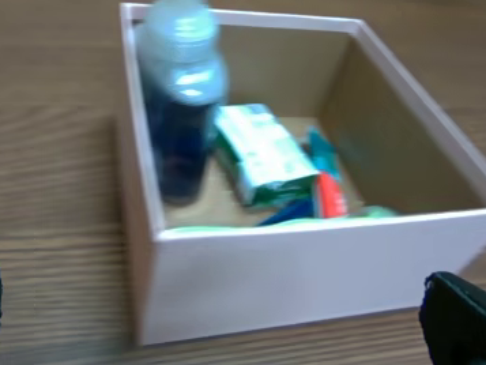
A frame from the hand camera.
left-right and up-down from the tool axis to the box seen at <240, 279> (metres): right: 0.015, down: 0.082
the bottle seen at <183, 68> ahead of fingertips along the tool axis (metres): 0.164
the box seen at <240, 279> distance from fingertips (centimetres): 11.9
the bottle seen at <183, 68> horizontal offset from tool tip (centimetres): left: 1.4
